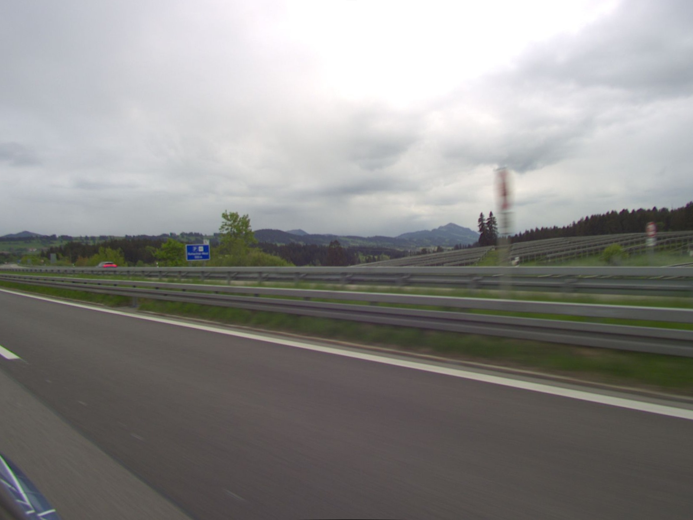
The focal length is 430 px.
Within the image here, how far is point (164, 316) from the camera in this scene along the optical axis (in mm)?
13005

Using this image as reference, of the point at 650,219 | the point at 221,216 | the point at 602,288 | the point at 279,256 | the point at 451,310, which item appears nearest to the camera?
the point at 451,310

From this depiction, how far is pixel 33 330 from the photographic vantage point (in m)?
10.6

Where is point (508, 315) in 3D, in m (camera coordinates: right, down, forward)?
(2.44, 0.81, 6.45)

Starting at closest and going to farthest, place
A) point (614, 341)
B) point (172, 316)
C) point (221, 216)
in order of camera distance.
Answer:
point (614, 341), point (172, 316), point (221, 216)

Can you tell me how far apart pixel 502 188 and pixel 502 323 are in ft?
8.40

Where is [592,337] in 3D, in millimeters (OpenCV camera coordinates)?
(3257, 1002, 5667)

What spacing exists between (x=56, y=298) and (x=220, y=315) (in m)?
14.7

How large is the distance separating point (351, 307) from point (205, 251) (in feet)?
174

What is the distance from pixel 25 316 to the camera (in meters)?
13.9

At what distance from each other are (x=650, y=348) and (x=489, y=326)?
6.74 ft

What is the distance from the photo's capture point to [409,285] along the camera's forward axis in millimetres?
10987

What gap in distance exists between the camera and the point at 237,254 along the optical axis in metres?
58.7

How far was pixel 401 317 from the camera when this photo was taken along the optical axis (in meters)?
7.74

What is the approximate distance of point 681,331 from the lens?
16.4 ft

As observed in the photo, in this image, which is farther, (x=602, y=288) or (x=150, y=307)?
(x=150, y=307)

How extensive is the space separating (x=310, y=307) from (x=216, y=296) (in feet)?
12.4

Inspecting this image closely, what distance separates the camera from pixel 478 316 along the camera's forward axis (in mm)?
6684

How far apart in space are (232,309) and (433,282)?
17.1ft

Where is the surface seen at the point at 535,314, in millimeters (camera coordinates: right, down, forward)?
(2913, 823, 6613)

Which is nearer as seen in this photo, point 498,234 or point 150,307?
point 498,234

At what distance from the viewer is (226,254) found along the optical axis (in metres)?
68.2

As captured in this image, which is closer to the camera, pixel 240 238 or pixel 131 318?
pixel 131 318
